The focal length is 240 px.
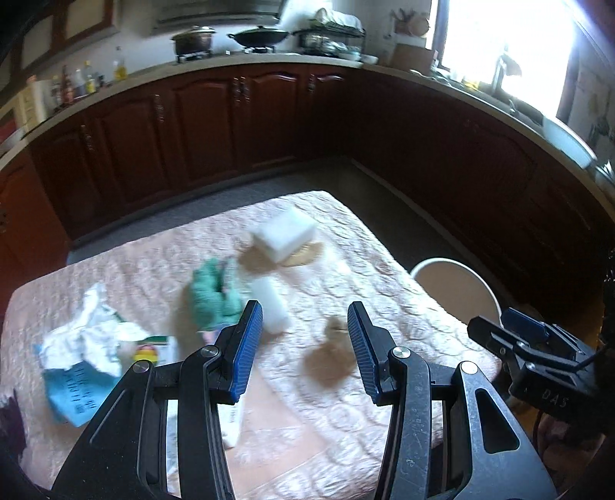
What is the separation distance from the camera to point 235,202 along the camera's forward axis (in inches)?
49.71

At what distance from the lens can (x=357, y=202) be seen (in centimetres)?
136.1

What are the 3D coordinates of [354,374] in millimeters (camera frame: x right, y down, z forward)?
(54, 134, 233)

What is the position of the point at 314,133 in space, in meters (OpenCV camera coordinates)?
(0.058, -0.761, 1.390)

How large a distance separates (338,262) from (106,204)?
1.274 m

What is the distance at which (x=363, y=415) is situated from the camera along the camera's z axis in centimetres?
19.5

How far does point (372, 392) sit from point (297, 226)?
0.290 m

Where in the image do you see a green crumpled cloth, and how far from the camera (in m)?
(211, 295), 0.247 m

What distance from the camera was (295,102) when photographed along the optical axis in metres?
1.165

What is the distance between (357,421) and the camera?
19.1cm

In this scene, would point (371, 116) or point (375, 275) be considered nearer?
point (375, 275)

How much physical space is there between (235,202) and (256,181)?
0.796 ft

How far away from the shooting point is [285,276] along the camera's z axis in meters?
0.326

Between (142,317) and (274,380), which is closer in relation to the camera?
(274,380)

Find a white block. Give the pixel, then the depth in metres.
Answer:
(271, 304), 0.251 metres

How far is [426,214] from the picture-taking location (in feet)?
4.185

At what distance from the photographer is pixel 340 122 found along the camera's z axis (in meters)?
1.425

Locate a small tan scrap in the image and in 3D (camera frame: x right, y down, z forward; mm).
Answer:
(334, 326), at (31, 78, 240)

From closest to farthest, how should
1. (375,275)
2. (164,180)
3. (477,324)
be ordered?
(477,324) < (375,275) < (164,180)

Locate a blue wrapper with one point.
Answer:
(72, 388)

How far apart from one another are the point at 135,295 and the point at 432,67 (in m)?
2.027

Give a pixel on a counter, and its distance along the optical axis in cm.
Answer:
(269, 59), 89.9 cm
